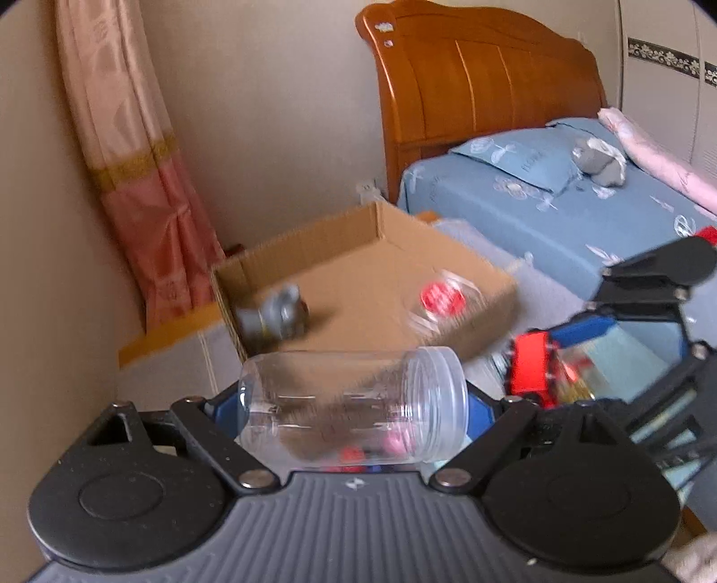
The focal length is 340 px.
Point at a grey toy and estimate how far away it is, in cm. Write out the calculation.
Location: (282, 316)
Edges: (265, 301), (281, 339)
Size in pixels = √((281 - 265)² + (339 - 301)²) = 41 px
Actual size ≈ 4.2 cm
Depth = focal length · actual size / size in pixels = 340 · 4.2 / 41 = 34.8 cm
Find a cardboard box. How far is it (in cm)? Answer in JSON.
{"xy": [357, 266], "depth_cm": 44.9}
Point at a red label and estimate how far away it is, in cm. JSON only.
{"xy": [444, 300], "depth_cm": 31.6}
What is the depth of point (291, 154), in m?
1.074
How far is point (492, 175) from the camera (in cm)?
96.0
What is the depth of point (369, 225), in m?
0.473
